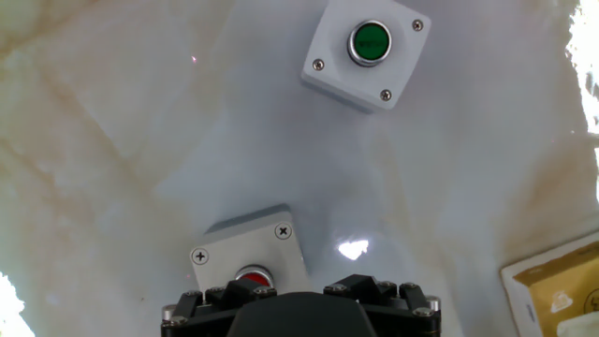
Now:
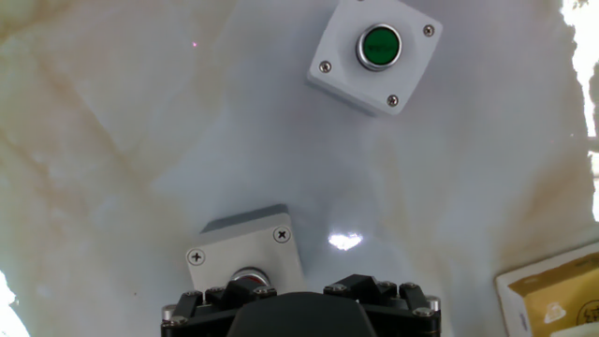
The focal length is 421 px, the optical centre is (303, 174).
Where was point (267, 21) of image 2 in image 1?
[261, 25]
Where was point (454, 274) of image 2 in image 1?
[458, 268]
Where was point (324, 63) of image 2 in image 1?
[317, 61]
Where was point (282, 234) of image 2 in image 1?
[283, 230]
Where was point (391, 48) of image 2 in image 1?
[381, 43]
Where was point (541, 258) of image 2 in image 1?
[545, 249]
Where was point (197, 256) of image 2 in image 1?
[200, 255]
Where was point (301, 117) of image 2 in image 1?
[299, 117]
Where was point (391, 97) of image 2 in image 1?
[384, 92]
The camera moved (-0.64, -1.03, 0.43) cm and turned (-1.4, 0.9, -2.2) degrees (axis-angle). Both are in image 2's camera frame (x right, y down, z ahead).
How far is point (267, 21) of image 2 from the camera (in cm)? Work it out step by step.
Match in image 1: (261, 25)
Lens distortion: small
With the camera's turn undone = (261, 25) rotated by (1.4, -0.9, 2.2) degrees = (260, 11)
Shift in y = 11 − 21 = -10 px
Pixels from centre = 11 − 174 = -163 px
Depth = (focal length × move down − pixels from centre × move ahead) / shift = (421 × (-1.03) − (-163) × 0.43) / (-10) = (-433.63 − (-70.09)) / (-10) = -363.54 / (-10) = 36.4 cm
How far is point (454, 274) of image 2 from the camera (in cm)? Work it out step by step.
Match in image 1: (458, 268)
Lens distortion: small
With the camera's turn undone = (458, 268) rotated by (1.4, -0.9, 2.2) degrees = (446, 262)
Shift in y = 262 − 274 = -12 px
Pixels from centre = 262 − 174 = 88 px
Depth = (focal length × move down − pixels from centre × move ahead) / shift = (421 × (-1.03) − 88 × 0.43) / (-12) = (-433.63 − 37.84) / (-12) = -471.47 / (-12) = 39.3 cm
